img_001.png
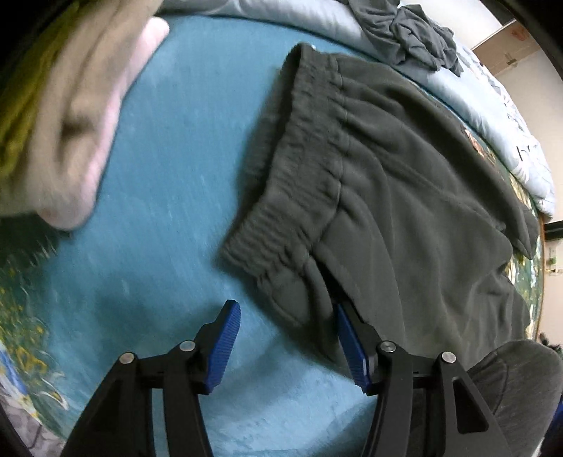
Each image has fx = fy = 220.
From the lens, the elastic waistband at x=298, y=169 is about 130 millimeters away.
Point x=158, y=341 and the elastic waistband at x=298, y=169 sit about 151 millimeters from each other.
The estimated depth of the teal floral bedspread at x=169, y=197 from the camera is 134 millimeters.
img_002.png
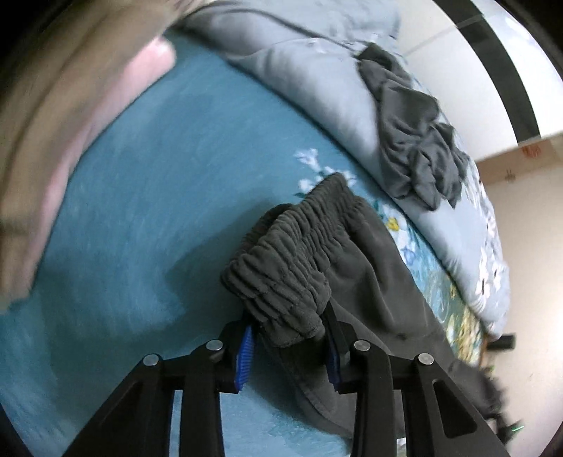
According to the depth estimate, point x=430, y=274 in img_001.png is 154 millimeters from the camera.
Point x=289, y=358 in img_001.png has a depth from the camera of 143 millimeters.
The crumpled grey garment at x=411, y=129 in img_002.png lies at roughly 220 millimeters from the camera.
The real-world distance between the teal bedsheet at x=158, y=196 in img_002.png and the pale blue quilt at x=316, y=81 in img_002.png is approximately 205 millimeters.
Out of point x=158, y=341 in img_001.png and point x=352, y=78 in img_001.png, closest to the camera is point x=158, y=341 in img_001.png.
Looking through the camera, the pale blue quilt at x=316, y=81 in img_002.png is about 189 millimeters away.
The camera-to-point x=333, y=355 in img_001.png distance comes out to 124 millimeters.
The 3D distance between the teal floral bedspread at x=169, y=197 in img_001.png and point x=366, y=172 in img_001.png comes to 143 millimeters.
